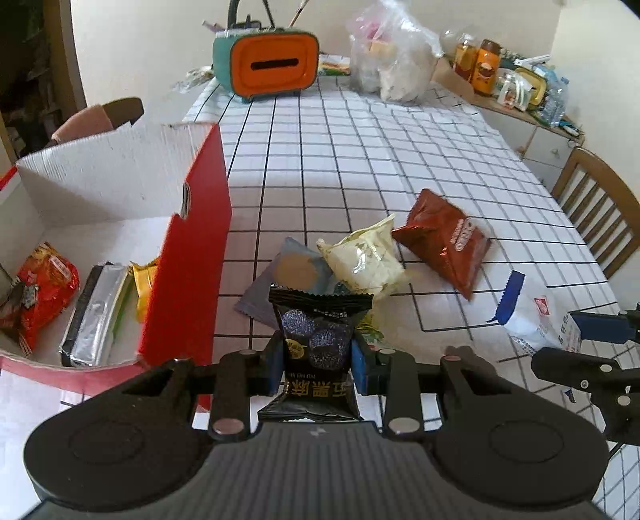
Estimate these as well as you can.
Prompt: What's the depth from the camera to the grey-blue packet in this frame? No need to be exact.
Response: Approx. 25 centimetres.

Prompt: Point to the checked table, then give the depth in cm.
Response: (359, 160), 41 centimetres

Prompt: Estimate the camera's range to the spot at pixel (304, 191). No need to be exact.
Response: Approx. 35 centimetres.

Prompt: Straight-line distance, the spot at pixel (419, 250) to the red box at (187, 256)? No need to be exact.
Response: Approx. 21 centimetres.

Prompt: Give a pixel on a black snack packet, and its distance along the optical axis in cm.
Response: (317, 343), 14 centimetres

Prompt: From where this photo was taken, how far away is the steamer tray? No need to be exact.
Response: I can't find the steamer tray in this picture.

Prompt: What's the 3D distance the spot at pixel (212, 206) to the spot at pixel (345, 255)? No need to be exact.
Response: Approx. 11 centimetres.

